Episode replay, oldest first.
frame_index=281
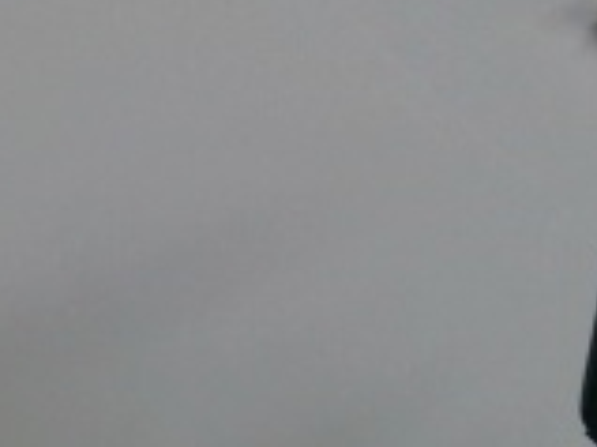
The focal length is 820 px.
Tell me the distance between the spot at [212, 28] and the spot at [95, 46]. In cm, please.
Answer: Roughly 3.9 centimeters.
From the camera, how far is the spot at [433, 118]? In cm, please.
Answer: Estimated at 24.3 centimeters.
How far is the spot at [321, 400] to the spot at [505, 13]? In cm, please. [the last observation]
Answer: Best guess: 15.8 centimeters.
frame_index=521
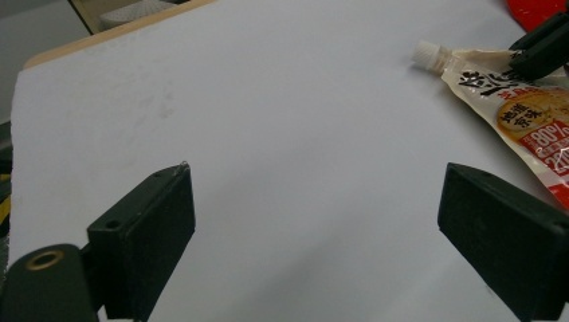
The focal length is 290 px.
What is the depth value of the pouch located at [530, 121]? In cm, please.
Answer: That's 17.3 centimeters.
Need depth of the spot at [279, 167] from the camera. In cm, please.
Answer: 19.5 centimeters, roughly.
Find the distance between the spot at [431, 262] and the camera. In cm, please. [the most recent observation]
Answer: About 14.5 centimeters.
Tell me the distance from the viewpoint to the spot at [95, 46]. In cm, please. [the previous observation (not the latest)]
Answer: About 26.3 centimeters from the camera.
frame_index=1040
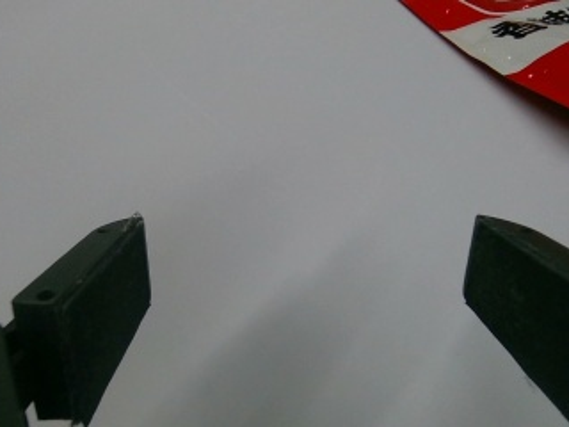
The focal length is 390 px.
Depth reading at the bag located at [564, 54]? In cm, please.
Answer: I'd estimate 20.7 centimeters.
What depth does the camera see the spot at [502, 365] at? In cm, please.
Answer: Approximately 13.4 centimeters.
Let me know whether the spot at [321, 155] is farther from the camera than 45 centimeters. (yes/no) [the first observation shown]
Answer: no
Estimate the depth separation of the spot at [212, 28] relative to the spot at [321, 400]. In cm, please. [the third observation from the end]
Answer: That's about 9.3 centimeters.
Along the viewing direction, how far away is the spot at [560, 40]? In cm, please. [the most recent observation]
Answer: Maybe 21.6 centimeters.
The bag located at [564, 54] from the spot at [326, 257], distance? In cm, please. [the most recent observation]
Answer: Roughly 16.9 centimeters in a straight line.
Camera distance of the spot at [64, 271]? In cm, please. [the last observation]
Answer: It's roughly 6.9 centimeters from the lens.
